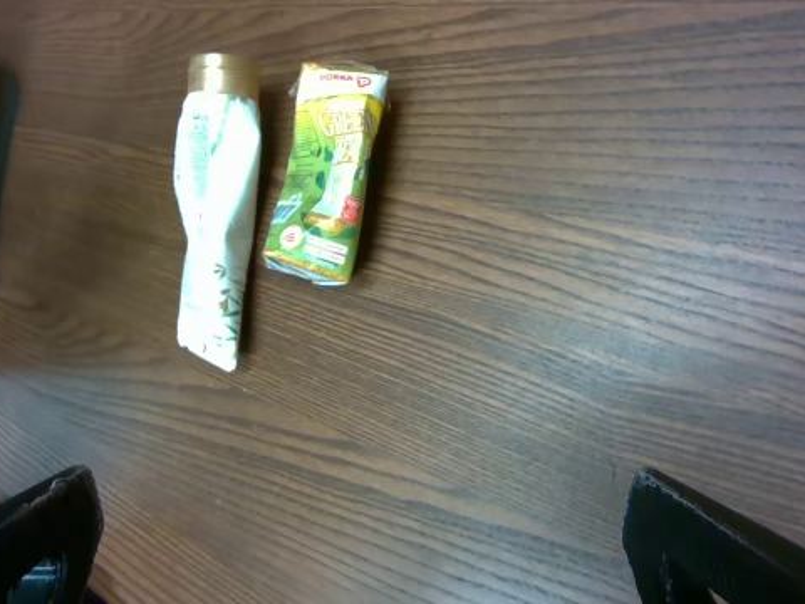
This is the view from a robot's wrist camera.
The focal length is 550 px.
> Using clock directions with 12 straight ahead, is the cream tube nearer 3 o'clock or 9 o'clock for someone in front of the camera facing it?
3 o'clock
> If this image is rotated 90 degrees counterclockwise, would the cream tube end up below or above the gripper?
below
